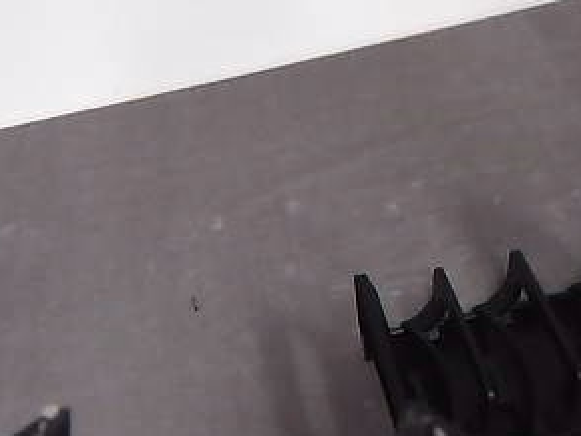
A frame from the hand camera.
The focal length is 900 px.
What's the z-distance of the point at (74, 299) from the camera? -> Approximately 0.708 meters.
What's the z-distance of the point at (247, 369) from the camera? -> Approximately 0.641 meters.
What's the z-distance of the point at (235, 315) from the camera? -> Approximately 0.677 meters.
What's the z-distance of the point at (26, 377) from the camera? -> Approximately 0.658 meters.
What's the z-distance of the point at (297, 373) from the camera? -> Approximately 0.633 meters.
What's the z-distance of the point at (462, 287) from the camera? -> Approximately 0.670 meters.
